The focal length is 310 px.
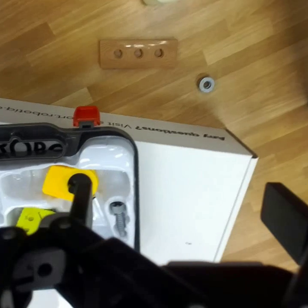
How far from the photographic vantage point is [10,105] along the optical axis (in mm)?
434

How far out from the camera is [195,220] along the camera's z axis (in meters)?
0.482

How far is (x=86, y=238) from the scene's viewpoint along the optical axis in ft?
0.342

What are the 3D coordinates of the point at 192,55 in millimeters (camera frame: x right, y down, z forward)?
(57, -147, 479)

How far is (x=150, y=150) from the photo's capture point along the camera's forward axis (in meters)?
0.413

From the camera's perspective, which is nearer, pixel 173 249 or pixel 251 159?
pixel 251 159

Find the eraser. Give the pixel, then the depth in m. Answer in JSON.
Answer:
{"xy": [31, 220], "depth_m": 0.380}

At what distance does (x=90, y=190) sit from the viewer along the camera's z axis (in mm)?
143

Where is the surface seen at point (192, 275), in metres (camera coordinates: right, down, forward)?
(0.011, 0.036, 0.093)

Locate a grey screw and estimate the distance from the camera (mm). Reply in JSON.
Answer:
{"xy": [118, 215], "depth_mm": 399}

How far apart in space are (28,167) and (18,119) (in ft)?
0.251

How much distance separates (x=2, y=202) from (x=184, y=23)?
0.348 metres

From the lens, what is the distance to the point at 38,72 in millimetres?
451

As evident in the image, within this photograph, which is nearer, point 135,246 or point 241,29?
point 135,246

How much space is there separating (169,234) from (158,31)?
30.5cm

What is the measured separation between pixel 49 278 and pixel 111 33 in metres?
0.400

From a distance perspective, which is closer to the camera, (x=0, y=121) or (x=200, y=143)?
(x=0, y=121)

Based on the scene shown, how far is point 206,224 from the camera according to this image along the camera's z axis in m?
0.487

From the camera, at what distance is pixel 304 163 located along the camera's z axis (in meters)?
0.595
